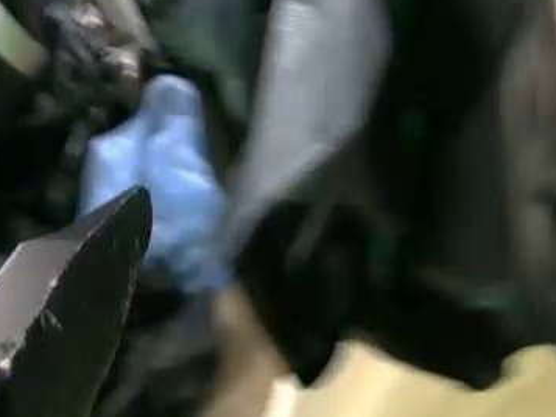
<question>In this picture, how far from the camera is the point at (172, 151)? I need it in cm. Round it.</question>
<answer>approx. 73 centimeters</answer>
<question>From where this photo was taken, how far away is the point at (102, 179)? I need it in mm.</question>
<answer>approx. 741 millimeters</answer>
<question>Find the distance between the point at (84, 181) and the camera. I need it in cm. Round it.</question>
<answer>approx. 78 centimeters</answer>
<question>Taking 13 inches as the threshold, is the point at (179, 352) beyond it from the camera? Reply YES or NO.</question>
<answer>YES</answer>
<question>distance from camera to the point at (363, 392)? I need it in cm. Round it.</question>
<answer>approx. 35 centimeters</answer>
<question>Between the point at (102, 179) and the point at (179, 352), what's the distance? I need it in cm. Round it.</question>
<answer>approx. 22 centimeters</answer>
